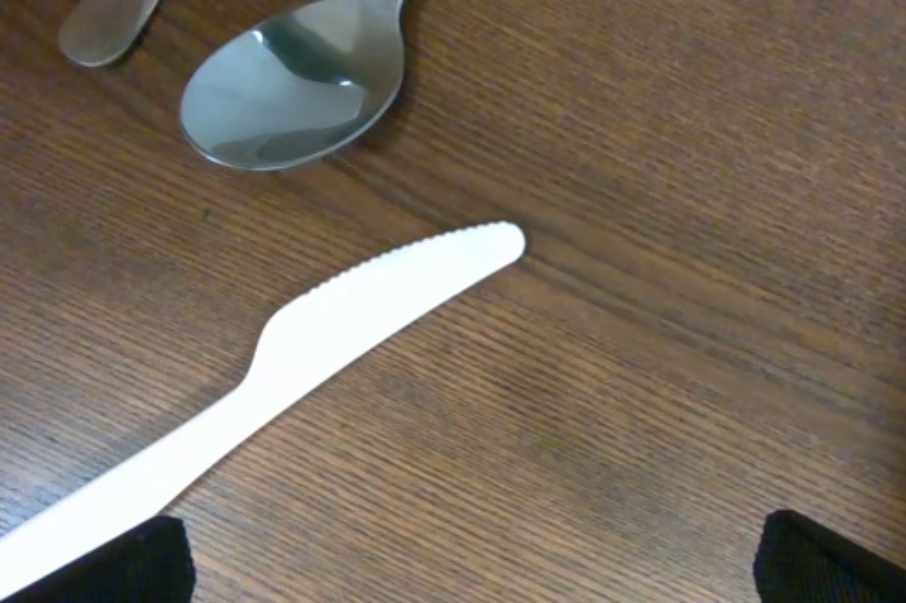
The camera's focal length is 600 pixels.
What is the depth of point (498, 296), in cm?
16.3
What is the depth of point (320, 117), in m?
0.150
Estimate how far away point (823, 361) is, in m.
0.161
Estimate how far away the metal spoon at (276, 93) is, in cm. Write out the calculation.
Actual span ≈ 5.8 cm
Edges: (184, 124), (401, 51)
Apparent span = sqrt((401 - 184)^2 + (124 - 51)^2) = 229 px
Distance = focal length * actual span / apparent span = 600 * 5.8 / 229 = 15.2 cm
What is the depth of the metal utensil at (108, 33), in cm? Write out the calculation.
Actual span ≈ 2.2 cm
Edges: (60, 33), (137, 33)
Apparent span = 137 - 60 = 77 px
Distance = focal length * actual span / apparent span = 600 * 2.2 / 77 = 17.1 cm
